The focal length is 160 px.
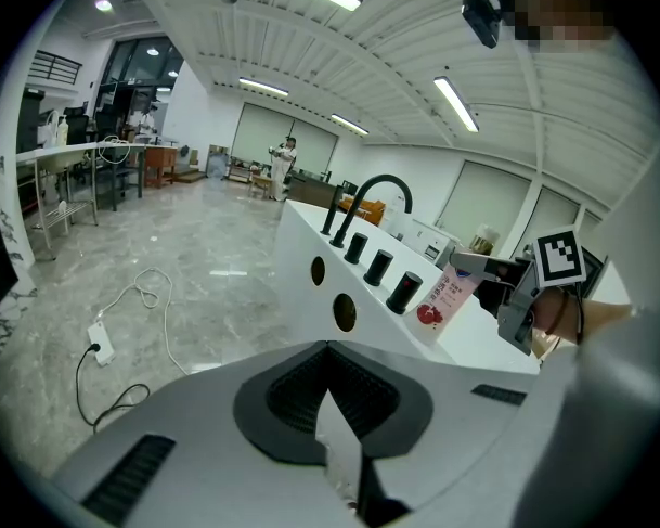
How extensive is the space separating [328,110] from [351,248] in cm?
520.4

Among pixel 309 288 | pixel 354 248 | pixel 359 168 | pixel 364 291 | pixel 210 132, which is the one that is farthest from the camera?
pixel 359 168

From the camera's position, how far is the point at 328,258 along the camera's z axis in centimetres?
53.7

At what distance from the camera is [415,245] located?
3.296 m

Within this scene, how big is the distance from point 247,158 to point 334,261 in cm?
537.3

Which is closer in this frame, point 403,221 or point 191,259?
point 191,259

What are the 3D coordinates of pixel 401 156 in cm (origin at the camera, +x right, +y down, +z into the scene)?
(213.5, -317.1, 412.1)

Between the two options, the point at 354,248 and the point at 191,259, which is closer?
the point at 354,248

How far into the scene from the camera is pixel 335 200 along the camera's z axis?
571mm

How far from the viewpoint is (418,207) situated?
374.5cm

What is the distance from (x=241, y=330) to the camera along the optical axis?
0.735 meters

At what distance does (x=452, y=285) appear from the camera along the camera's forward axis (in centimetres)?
23.5

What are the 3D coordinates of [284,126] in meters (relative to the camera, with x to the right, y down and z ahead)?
(-1.321, -4.096, 3.888)

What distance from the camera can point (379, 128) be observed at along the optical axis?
146.76 inches

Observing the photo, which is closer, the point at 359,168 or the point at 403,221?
the point at 403,221

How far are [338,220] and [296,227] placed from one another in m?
0.439

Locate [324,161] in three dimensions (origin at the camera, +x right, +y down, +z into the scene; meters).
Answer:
(-0.162, -3.411, 4.871)

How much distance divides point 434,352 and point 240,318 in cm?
87.2

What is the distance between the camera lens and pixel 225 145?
12.242 ft

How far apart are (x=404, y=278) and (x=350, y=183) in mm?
6048

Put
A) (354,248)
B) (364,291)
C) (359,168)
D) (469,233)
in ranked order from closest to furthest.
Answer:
1. (364,291)
2. (354,248)
3. (469,233)
4. (359,168)

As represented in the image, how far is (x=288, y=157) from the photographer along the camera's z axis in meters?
3.018

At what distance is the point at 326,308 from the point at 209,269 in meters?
0.960
